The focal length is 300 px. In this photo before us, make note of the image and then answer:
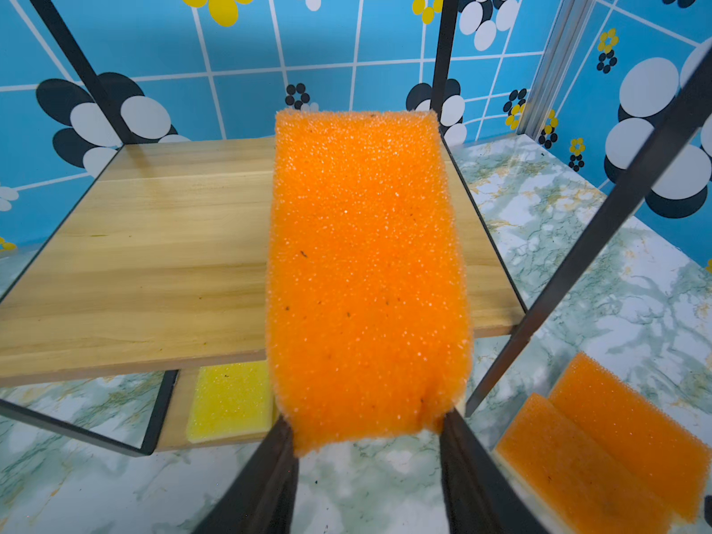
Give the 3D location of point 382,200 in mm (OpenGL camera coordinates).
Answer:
(10, 23, -110)

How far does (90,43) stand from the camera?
1.151 ft

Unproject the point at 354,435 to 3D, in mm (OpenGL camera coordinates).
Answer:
(0, -44, -87)

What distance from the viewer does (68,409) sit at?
1.049 ft

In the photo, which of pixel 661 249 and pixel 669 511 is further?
pixel 661 249

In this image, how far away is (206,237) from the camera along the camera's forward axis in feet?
0.670

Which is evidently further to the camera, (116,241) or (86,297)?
(116,241)

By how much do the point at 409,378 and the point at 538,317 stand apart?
93 mm

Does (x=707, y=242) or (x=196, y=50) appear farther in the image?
(x=707, y=242)

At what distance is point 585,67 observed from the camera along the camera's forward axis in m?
0.502

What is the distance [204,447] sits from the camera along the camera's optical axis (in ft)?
0.960

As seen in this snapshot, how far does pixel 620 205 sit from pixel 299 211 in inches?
4.19

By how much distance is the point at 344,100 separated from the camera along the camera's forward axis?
488 mm

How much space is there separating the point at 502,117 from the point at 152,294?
683 millimetres

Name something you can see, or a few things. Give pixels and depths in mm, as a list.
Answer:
- flat orange rectangular foam sponge (366, 277): 100 mm

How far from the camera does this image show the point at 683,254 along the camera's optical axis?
40.1 cm

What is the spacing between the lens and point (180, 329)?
0.164m

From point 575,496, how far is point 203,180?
0.376m
